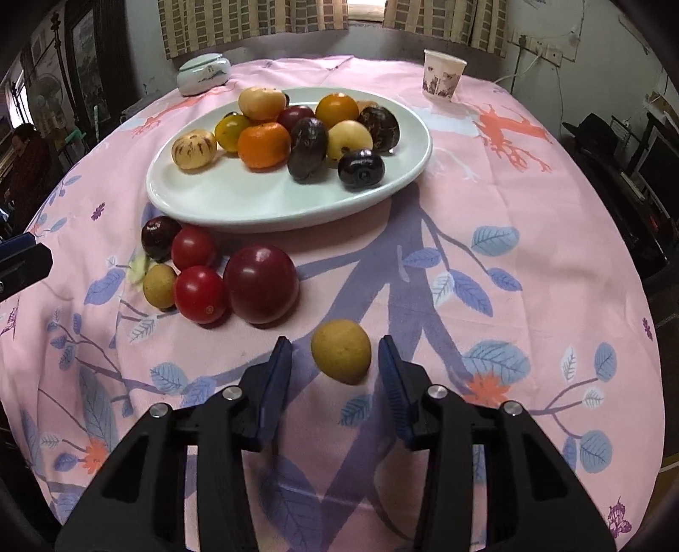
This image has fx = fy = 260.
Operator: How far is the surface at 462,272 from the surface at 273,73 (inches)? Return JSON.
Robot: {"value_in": 22.3}
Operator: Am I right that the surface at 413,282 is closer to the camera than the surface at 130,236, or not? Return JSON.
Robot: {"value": true}
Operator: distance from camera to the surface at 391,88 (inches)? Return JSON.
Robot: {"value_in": 14.0}
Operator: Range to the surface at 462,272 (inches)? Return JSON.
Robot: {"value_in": 5.9}
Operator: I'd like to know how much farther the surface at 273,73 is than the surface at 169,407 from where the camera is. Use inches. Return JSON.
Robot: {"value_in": 14.3}
